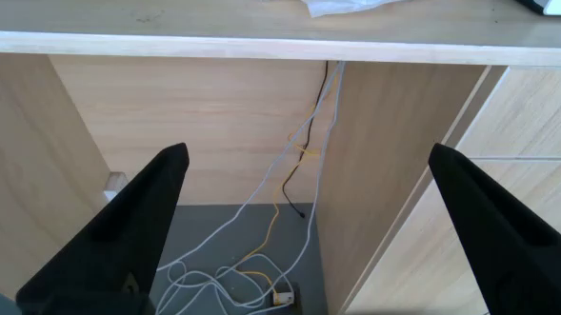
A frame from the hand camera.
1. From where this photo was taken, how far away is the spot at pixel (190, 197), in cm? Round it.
Looks like 125cm.
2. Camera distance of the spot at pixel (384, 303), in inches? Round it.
Estimated at 31in.
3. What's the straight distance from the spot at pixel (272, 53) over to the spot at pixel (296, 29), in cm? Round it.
~4cm
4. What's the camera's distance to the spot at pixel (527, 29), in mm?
Roughly 300mm.
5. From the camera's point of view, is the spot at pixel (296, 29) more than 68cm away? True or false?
False.
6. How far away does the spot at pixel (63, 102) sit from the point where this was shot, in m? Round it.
That's 0.87m.
